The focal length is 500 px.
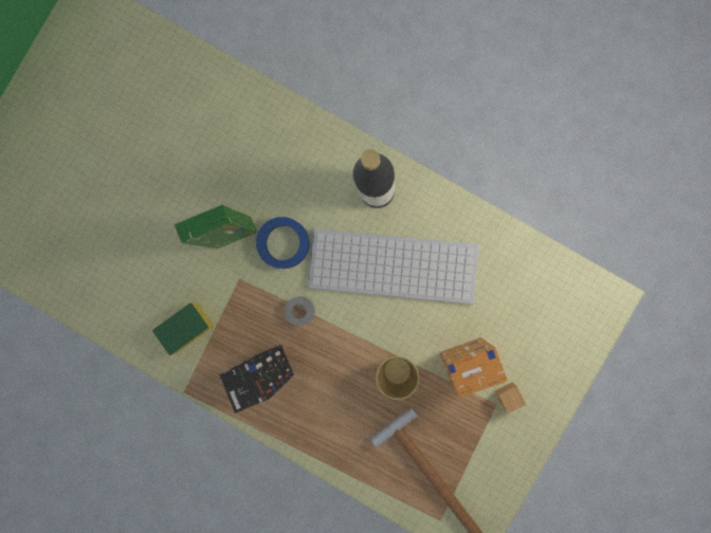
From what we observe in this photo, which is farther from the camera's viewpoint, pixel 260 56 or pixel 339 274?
pixel 260 56

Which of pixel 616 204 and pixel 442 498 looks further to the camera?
pixel 616 204

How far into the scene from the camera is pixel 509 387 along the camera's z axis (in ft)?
3.365

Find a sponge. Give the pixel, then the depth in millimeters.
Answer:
(182,328), 1076 millimeters

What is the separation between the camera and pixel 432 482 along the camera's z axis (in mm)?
1038

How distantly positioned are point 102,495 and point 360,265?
4.481 ft

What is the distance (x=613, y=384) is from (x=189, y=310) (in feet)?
4.487

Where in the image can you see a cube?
(510,398)

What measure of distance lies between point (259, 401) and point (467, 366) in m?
0.378

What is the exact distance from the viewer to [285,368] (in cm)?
104.5

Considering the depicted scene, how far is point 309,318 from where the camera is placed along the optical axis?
107.2 centimetres

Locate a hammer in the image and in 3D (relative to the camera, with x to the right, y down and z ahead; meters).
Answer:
(423, 464), at (0.145, 0.419, 1.038)

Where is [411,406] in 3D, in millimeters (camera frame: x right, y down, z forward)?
(119, 300, 1051)

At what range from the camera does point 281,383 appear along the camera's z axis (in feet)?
3.227

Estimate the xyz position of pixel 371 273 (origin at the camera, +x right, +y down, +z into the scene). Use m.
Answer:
(0.036, 0.015, 1.068)

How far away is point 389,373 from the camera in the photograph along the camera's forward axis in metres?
1.070

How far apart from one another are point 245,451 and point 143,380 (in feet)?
1.412

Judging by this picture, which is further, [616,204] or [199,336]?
[616,204]

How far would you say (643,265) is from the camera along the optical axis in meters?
1.620

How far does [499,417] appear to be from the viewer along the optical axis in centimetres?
105.2
